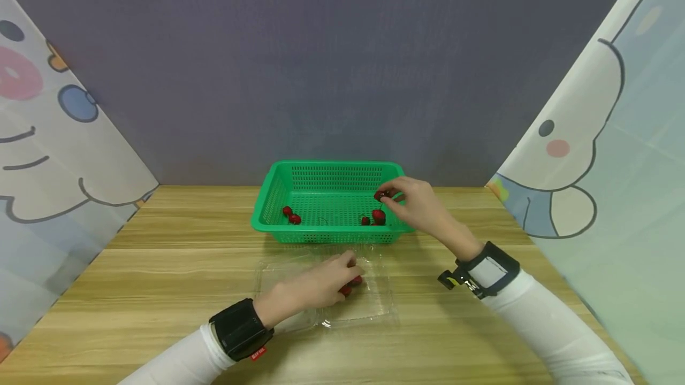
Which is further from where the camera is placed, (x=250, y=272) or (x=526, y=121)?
(x=526, y=121)

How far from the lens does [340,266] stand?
0.403 m

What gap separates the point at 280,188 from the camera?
24.80 inches

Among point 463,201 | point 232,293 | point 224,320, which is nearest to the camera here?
point 224,320

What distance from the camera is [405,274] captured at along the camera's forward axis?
1.644 ft

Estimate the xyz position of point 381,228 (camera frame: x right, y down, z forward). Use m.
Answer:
(0.082, 0.091, 0.541)

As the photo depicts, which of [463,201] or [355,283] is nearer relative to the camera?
[355,283]

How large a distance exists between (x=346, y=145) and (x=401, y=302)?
0.417 metres

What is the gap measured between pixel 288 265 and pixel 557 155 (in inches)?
25.22

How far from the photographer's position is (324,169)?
0.664 meters

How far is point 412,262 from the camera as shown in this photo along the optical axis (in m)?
0.525

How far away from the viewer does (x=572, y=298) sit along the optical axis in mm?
476

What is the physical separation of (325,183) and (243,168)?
22.8cm

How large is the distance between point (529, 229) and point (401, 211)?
419mm

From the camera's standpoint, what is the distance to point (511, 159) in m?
0.652

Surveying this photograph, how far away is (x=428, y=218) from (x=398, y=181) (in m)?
0.084

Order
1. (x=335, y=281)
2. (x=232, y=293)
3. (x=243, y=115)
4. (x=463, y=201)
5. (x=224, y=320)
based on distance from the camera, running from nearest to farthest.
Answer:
(x=224, y=320)
(x=335, y=281)
(x=232, y=293)
(x=243, y=115)
(x=463, y=201)

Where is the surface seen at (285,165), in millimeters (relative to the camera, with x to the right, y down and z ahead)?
(-157, -80, 645)

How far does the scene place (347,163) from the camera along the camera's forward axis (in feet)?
2.146

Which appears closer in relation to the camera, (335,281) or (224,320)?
(224,320)

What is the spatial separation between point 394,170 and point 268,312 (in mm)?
469

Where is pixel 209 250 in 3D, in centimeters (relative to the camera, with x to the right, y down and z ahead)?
(-30.3, 14.5, 54.0)

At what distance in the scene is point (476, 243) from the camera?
0.352 metres
